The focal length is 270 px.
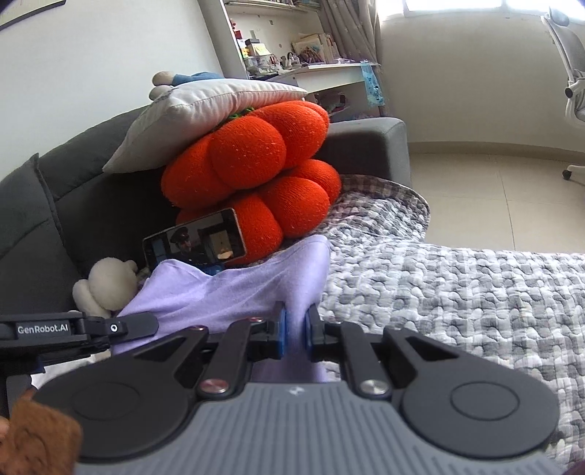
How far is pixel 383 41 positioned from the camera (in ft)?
4.830

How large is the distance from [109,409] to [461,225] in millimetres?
1258

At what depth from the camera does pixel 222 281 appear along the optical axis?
19.2 centimetres

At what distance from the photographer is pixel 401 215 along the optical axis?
1.771ft

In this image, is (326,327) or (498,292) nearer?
(326,327)

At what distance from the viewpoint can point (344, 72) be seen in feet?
4.034

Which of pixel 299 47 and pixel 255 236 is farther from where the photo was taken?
pixel 299 47

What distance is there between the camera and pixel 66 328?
10.7 centimetres

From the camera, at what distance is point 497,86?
120.4cm

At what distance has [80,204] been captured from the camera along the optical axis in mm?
529

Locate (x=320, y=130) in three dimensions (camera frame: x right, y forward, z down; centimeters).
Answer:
(4.7, 45.9, -20.1)

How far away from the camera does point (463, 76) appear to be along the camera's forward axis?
1.321m

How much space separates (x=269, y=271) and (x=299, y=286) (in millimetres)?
33

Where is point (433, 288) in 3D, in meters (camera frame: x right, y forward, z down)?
(0.164, 0.288, 0.054)

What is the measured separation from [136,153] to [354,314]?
0.502m

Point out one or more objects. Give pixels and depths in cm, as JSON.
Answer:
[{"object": "grey pillow", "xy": [205, 106], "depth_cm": 38.8}, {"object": "white plush toy", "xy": [105, 284], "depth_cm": 42.9}]

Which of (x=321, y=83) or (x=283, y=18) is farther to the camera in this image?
(x=283, y=18)

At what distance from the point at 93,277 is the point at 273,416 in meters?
0.538
